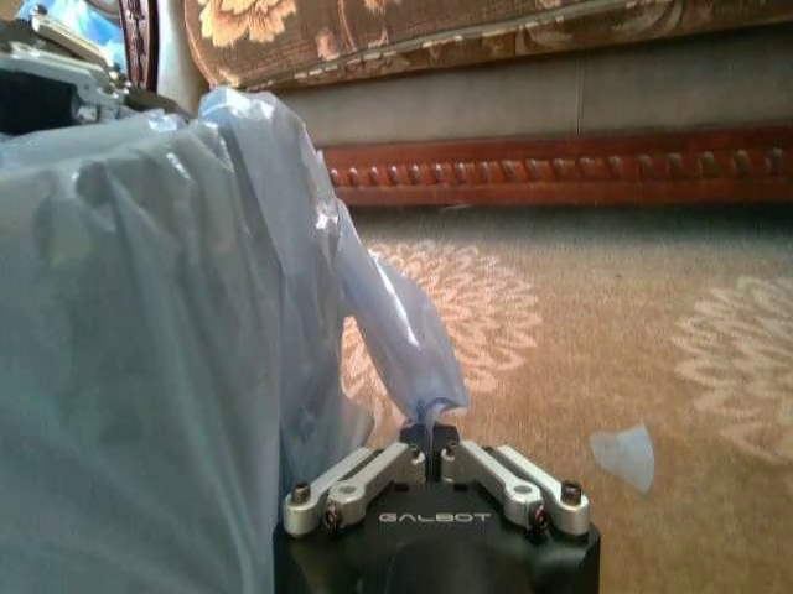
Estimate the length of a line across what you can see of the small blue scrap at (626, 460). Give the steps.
True size: about 5.0 cm
Edge pixels: (599, 465), (654, 457)
Size in the image = sqrt((654 - 599)^2 + (465 - 457)^2) = 56 px
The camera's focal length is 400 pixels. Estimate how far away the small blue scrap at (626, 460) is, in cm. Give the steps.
Distance = focal length * true size / size in the image = 400 * 5.0 / 56 = 35.7 cm
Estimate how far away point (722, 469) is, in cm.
34.5
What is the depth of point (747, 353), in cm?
45.1
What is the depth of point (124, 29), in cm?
77.5
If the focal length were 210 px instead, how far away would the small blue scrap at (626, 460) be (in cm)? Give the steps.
Distance = focal length * true size / size in the image = 210 * 5.0 / 56 = 18.8 cm
